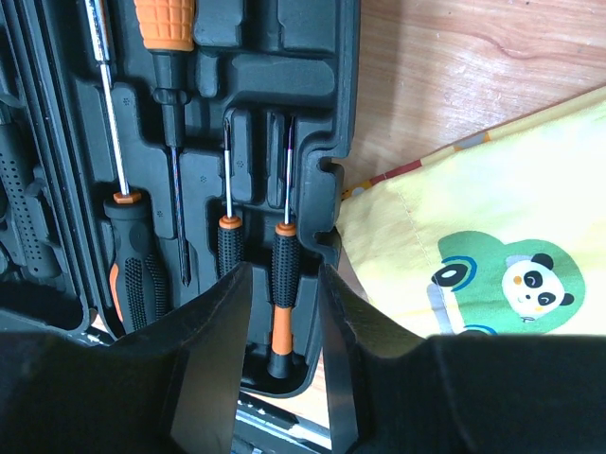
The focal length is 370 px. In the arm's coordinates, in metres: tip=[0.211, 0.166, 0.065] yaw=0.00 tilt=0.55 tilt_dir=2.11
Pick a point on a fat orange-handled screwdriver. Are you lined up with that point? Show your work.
Fat orange-handled screwdriver: at (137, 274)
Going straight down, the gripper lands at: (300, 249)
Error right in the image ≈ -0.098 m
Error up in the image ≈ -0.032 m
Image right, in the arm's axes = (cos(yaw), sin(yaw)) = (cos(0.00), sin(0.00)) = (1.000, 0.000)
Image up, in the arm's axes = (-sin(yaw), cos(yaw)) = (0.000, 1.000)
Move = error right × image right + error up × image up = -0.098 × (1.000, 0.000) + (-0.032) × (0.000, 1.000) = (-0.098, -0.032) m
Target = tip + move = (0.211, 0.166) + (-0.098, -0.032) = (0.113, 0.134) m
Length of the move = √((-0.098)² + (-0.032)²) = 0.103 m
Lined up (within 0.02 m)? 0.103 ≥ 0.02, so no
